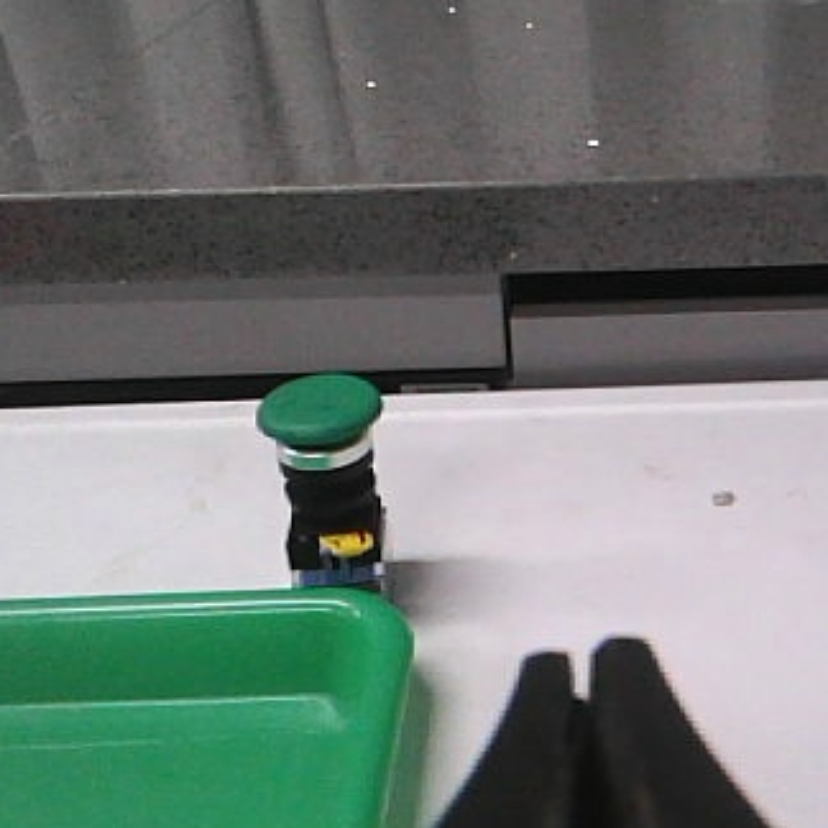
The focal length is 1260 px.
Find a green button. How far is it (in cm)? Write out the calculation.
Location: (318, 412)
Edge pixels: (259, 411), (379, 411)
Apparent size = 379 - 259 = 120 px
Actual size: about 3.7 cm
Depth = focal length * actual size / apparent size = 1260 * 3.7 / 120 = 38.9 cm
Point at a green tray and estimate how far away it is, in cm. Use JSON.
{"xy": [80, 816], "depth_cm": 34.8}
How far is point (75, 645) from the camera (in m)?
0.38
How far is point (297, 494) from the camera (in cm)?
39.4
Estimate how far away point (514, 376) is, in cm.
57.1
